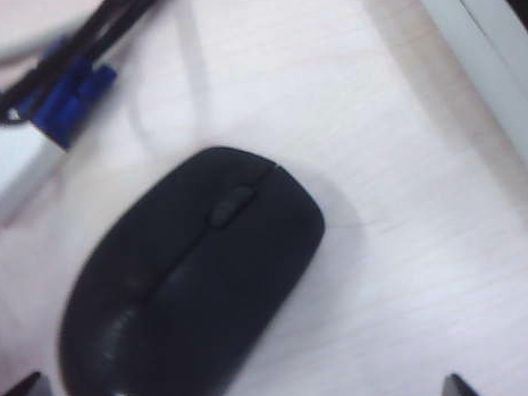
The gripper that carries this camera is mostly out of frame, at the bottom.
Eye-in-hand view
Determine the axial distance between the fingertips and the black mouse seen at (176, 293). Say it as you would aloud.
five centimetres
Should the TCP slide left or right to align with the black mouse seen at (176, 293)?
left
